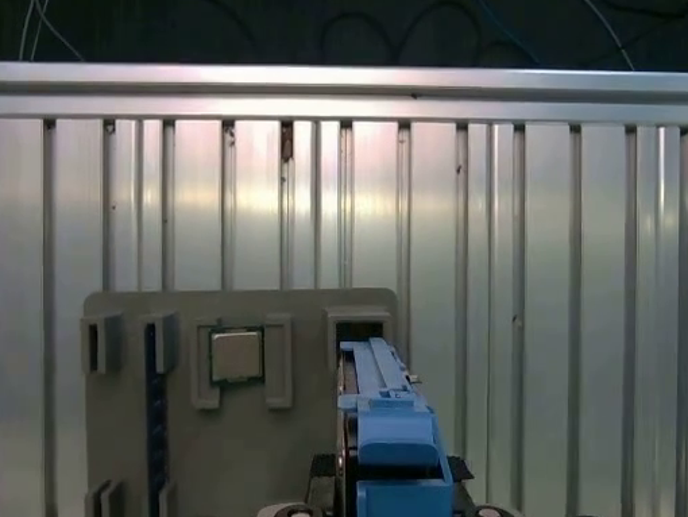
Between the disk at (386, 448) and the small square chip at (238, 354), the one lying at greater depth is the small square chip.
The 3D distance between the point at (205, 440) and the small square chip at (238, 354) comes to 64 millimeters.
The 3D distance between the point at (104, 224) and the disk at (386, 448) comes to 306 millimeters.
